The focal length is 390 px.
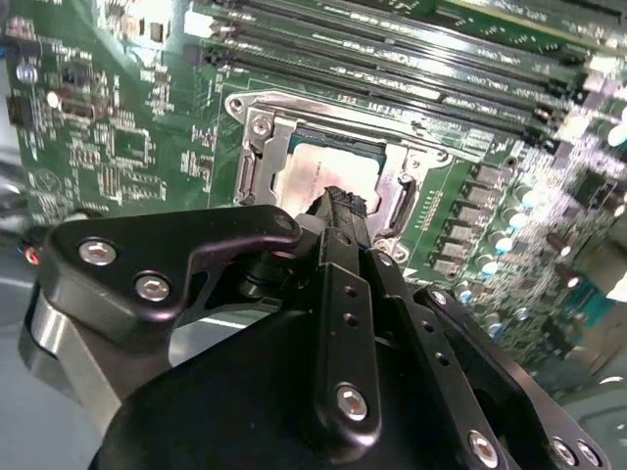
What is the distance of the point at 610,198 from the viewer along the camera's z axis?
177mm

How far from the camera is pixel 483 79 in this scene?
15.7 cm

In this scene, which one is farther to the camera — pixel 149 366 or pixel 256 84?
pixel 256 84

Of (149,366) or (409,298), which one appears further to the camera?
(409,298)

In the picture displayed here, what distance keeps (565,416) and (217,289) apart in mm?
89

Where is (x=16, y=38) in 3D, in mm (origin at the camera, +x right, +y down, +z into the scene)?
(-119, -78, 154)

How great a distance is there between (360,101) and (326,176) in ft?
0.11

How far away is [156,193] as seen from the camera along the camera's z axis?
0.19 metres

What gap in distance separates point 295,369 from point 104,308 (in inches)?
1.37

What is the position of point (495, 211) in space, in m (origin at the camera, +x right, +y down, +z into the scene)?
(0.090, -0.010, 0.190)

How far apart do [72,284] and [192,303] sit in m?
0.03

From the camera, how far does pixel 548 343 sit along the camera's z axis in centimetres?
22.7

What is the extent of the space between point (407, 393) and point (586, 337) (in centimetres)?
18.7

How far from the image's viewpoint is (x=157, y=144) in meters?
0.18

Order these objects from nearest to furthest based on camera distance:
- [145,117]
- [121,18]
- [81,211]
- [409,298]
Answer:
[409,298]
[121,18]
[145,117]
[81,211]

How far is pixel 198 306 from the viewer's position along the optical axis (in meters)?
0.10

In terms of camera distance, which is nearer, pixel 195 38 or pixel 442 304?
pixel 442 304

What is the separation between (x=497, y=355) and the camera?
102 mm

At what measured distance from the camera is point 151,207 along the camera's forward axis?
19.3cm

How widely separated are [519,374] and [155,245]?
0.09 meters

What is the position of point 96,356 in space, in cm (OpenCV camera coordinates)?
(-3.5, 2.0, 6.3)

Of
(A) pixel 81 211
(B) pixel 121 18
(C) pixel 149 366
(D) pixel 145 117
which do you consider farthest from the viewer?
(A) pixel 81 211

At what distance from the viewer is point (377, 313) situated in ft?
0.35
